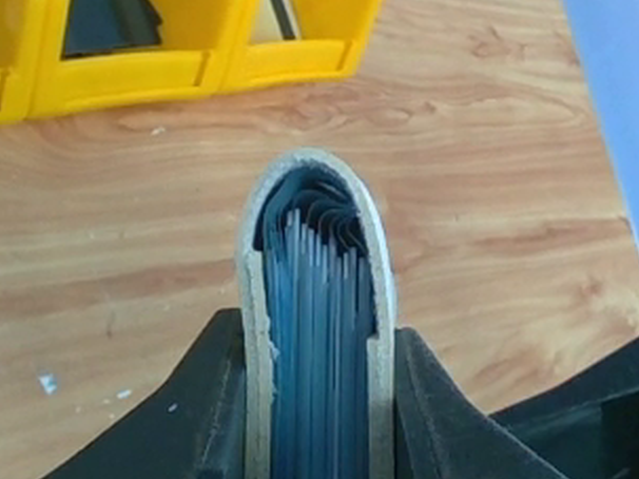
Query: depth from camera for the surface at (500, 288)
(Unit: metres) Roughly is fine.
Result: About 0.70m from the camera.
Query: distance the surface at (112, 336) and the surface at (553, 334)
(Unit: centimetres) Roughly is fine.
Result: They're about 40cm apart.
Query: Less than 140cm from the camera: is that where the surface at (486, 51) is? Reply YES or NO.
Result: YES
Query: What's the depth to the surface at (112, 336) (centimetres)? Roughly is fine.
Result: Close to 46cm.
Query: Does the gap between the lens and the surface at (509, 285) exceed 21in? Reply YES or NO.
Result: YES
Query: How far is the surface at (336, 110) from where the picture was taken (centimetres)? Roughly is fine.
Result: It's roughly 63cm from the lens.
